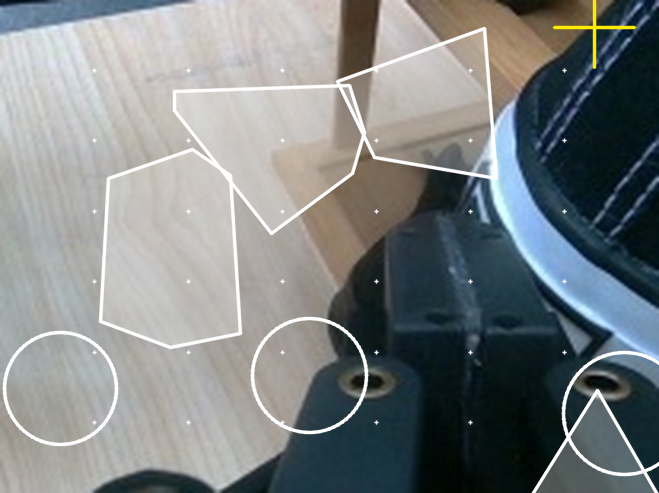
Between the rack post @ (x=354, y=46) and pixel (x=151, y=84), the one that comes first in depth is the rack post @ (x=354, y=46).
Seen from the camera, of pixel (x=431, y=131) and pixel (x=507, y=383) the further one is pixel (x=431, y=131).
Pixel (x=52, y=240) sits 14.7 in from the camera.
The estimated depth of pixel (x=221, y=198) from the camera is 15.7 in.
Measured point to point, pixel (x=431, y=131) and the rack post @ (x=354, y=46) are 3.7 in apart.
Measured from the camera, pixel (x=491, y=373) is 3.1 in away.
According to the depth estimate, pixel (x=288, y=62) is 18.9 in from the camera.
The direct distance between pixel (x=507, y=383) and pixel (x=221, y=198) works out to 13.1 in.
